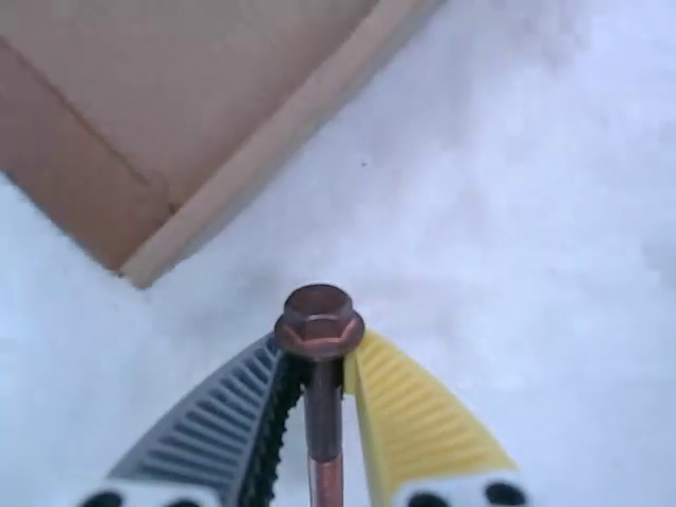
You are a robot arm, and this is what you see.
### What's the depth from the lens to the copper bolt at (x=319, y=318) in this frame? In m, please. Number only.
0.112

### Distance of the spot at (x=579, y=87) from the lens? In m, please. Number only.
0.132

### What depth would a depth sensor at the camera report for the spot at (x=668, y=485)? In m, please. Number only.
0.155

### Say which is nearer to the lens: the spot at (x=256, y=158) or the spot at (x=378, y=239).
spot at (x=256, y=158)

